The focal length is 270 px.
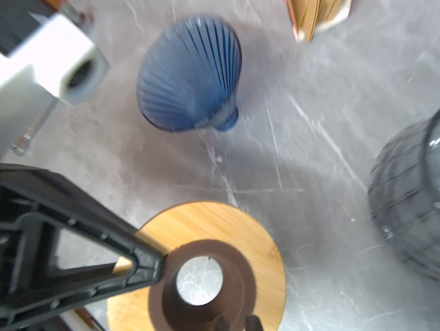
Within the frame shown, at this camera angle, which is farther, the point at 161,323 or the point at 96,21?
the point at 96,21

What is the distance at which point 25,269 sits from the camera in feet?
0.42

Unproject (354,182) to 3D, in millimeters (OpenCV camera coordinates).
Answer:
(114, 13, 217)

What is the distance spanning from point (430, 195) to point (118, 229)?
0.15 meters

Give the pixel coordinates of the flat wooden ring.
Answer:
(211,226)

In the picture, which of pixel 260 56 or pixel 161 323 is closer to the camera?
pixel 161 323

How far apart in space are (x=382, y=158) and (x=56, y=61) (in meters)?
0.21

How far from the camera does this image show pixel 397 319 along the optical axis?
18.0 cm

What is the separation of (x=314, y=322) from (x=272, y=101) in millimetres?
190

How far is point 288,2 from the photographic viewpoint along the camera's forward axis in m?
0.25

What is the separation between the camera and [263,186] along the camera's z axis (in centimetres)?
25.0

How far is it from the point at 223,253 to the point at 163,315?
1.71 inches

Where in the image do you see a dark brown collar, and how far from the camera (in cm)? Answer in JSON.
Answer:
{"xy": [241, 272], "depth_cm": 15.3}

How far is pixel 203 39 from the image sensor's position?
0.23 metres

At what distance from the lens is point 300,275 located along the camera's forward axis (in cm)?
21.5

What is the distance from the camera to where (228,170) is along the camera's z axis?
271mm

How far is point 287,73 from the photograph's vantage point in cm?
27.1

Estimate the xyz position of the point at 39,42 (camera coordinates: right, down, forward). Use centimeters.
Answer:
(-8.2, -5.2, 13.3)

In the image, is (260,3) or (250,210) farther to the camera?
(260,3)
